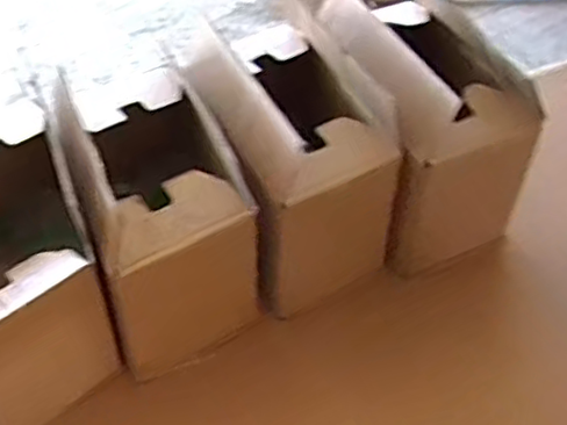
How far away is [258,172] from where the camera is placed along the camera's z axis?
63.6 cm

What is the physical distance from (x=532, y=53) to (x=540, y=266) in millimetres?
1753

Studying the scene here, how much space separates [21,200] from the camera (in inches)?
30.00

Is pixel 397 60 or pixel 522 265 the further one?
pixel 522 265

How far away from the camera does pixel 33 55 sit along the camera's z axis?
2340 millimetres

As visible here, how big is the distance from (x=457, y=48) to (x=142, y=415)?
48.5cm

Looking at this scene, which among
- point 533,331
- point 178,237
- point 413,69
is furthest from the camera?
point 533,331

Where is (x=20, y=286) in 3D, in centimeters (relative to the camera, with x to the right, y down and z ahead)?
(-20.8, 5.8, 57.3)

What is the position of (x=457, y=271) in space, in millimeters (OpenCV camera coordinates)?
(186, 63, 811)

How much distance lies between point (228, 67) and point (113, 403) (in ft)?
1.066

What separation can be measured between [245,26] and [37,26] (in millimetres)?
684

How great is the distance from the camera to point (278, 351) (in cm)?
73.4

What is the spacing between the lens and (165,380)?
693 millimetres

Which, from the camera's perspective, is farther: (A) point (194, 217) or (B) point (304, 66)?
(B) point (304, 66)

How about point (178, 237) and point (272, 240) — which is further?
point (272, 240)

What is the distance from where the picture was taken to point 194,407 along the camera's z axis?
716mm

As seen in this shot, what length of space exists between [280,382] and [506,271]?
0.276 metres

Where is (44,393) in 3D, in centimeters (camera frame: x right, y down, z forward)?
(-21.2, 16.1, 64.7)

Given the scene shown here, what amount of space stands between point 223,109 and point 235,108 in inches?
0.62

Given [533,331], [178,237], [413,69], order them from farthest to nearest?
[533,331] > [413,69] > [178,237]

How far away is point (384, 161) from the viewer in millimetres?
674

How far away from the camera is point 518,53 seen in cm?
249.3

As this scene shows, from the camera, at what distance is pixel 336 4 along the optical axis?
2.361 feet
